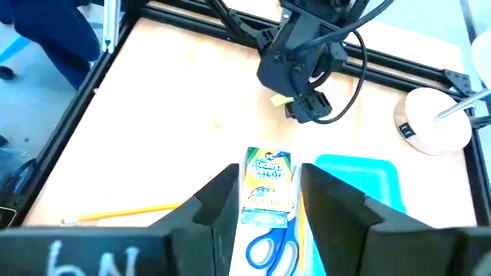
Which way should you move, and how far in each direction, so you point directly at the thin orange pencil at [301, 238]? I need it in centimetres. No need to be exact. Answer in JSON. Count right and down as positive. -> {"right_cm": 7, "down_cm": 22}
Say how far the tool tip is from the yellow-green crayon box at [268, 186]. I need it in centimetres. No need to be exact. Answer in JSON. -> {"answer_cm": 27}
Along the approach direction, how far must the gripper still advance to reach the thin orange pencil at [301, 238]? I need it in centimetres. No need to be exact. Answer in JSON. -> {"answer_cm": 20}
